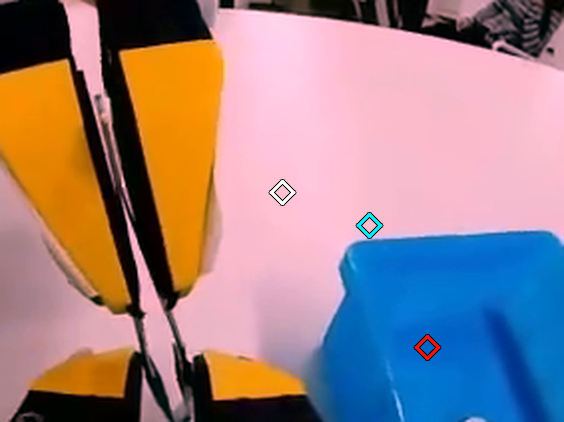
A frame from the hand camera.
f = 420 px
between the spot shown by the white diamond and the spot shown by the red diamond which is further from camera The spot shown by the white diamond.
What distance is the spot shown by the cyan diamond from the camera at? 244 millimeters.
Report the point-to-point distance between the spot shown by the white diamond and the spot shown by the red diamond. 125 millimeters.
